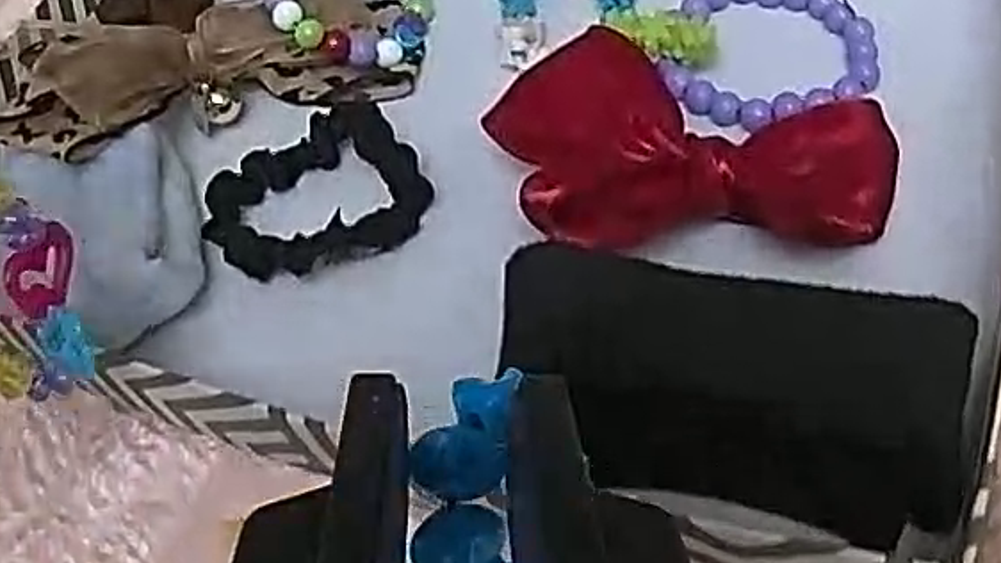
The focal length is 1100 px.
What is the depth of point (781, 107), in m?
0.297
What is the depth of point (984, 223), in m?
0.255
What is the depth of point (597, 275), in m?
0.236
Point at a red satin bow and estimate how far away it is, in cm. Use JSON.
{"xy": [615, 161], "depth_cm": 27.6}
